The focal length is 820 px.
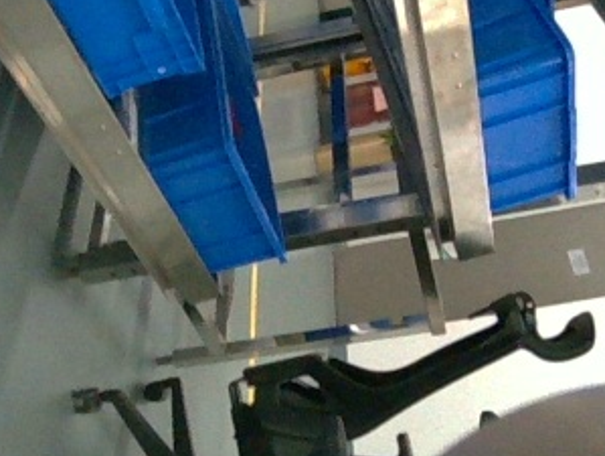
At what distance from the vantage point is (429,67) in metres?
1.21

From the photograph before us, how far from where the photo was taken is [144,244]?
153.7 centimetres

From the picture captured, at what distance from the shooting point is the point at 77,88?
124.9cm

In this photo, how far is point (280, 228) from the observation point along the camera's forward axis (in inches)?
65.61

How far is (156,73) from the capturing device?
4.320 ft

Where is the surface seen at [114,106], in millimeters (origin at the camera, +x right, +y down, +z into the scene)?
(-316, -205, 1394)

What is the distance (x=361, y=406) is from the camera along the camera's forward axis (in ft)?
5.56

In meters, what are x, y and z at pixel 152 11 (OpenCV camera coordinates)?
(-0.222, -0.324, 1.229)

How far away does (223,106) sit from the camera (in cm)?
144.9

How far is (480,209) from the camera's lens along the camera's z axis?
4.873 ft

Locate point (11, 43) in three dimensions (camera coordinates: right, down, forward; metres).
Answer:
(-0.413, -0.262, 1.177)

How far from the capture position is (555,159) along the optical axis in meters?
1.44

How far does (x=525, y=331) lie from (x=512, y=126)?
490 mm
